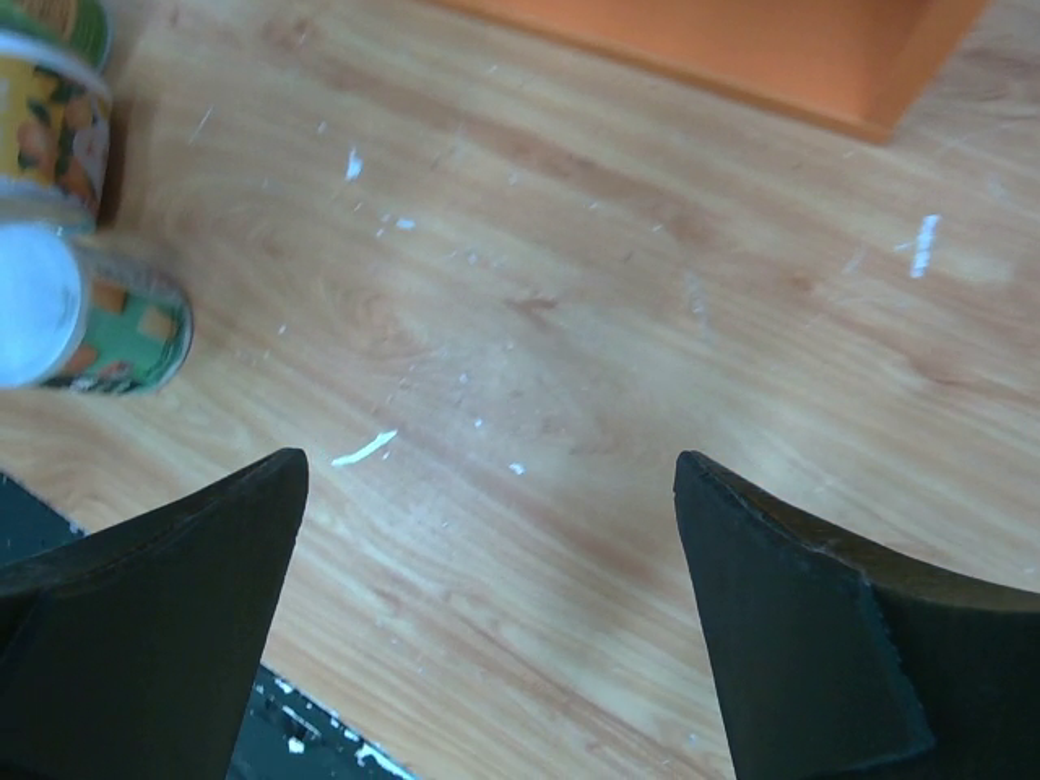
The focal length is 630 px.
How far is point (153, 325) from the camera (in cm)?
29.0
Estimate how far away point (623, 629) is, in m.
0.26
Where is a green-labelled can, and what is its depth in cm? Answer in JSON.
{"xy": [91, 320], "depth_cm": 25.7}
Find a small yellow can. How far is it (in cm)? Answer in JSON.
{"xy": [56, 104], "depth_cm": 29.4}
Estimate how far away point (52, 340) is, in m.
0.25
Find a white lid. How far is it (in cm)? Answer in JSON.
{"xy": [41, 280], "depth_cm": 25.4}
